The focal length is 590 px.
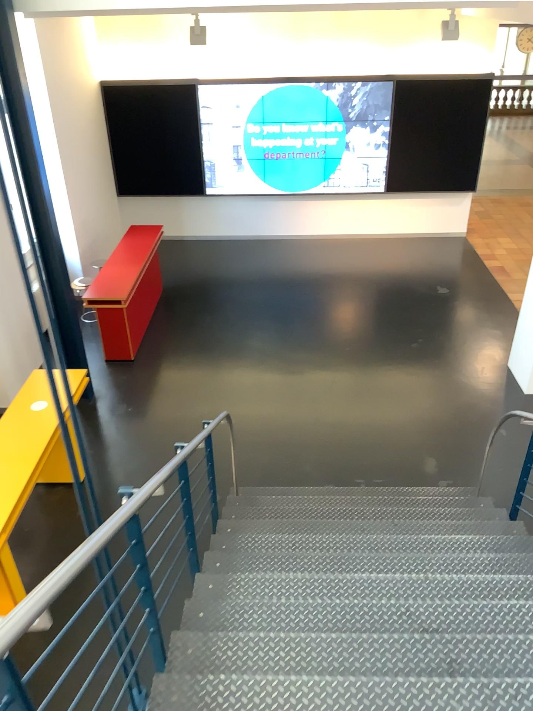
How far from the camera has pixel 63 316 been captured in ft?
5.15

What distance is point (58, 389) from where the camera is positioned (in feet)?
5.35

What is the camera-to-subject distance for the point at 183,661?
233 centimetres

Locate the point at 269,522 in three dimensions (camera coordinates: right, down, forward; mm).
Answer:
(28, 1235, 4191)

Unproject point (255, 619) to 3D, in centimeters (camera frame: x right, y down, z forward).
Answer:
(-5, 125, 272)

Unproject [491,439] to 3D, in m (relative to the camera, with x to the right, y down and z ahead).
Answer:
(1.78, 0.72, 4.66)

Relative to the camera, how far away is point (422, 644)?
98.3 inches

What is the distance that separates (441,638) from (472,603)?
424mm

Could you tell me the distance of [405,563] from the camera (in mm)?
3393

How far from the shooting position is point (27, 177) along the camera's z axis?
1.40 meters

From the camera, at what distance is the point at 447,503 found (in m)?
4.62

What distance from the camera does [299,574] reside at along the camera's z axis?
10.7 feet

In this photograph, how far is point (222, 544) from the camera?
3736 millimetres

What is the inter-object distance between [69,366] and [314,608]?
74.0 inches
